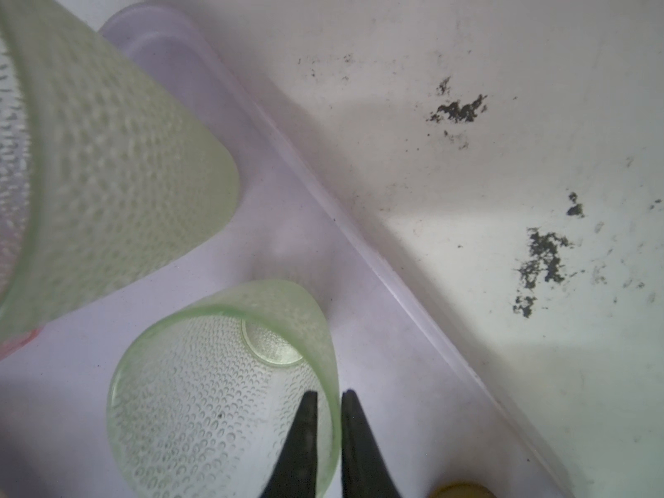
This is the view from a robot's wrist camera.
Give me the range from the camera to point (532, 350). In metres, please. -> I'd say 0.161 m.
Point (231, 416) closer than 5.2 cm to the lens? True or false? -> false
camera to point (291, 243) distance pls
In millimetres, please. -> About 157 mm.
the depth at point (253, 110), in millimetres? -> About 148 mm from the camera.
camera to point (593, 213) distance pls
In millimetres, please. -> Estimated at 150 mm.
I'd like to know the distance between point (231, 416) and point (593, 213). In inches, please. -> Approximately 8.1 in.
